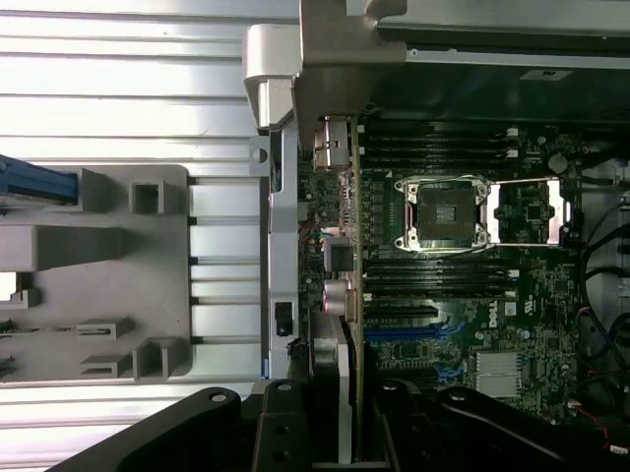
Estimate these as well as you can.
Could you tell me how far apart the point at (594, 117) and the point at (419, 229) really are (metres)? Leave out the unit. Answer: 0.195
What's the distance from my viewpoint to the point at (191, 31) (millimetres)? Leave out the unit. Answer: 379
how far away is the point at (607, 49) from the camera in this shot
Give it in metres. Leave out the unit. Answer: 0.232
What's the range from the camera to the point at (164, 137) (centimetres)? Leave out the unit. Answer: 38.0
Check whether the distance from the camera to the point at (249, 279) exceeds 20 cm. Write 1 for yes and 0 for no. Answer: 1
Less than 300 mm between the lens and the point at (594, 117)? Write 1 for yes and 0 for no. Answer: 0
